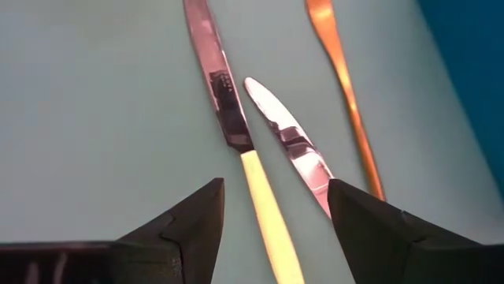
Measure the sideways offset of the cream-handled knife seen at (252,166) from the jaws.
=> Left: 0.4 inches.
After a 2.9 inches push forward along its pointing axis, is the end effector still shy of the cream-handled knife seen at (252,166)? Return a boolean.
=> False
